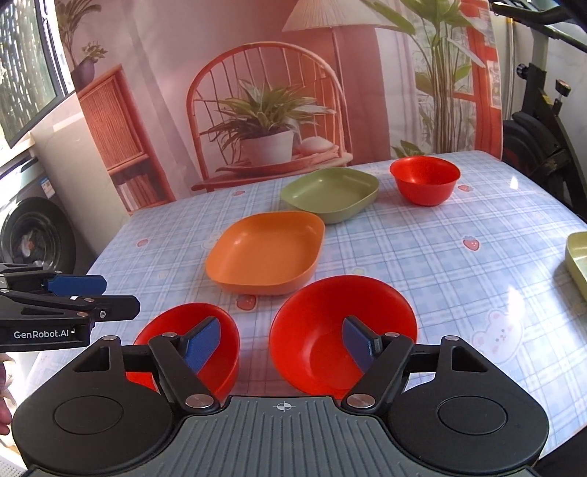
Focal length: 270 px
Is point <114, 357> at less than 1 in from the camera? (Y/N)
N.
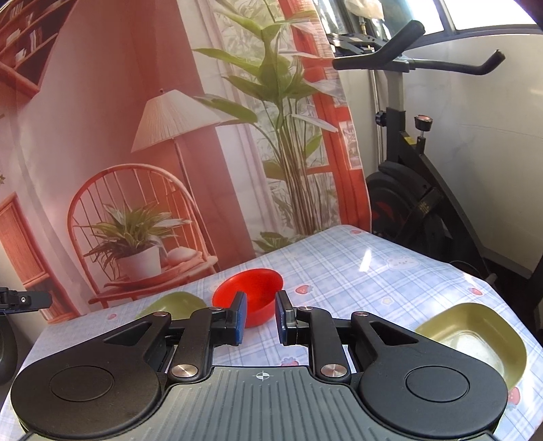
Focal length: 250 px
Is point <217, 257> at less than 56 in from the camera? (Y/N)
Y.
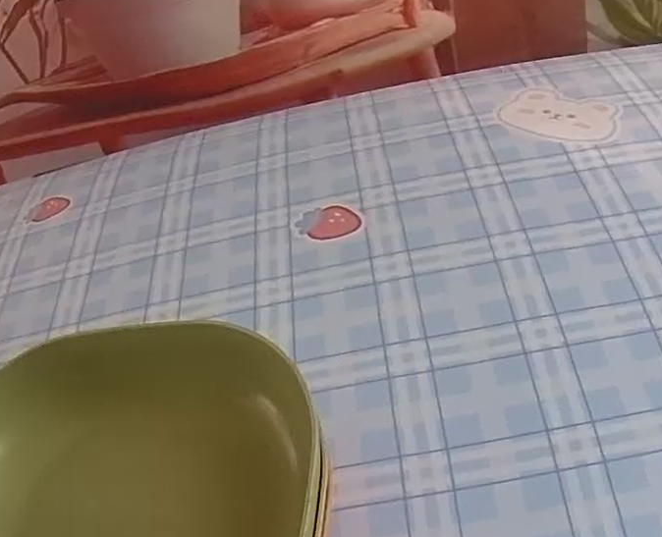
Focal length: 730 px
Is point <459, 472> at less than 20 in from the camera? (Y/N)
Y.
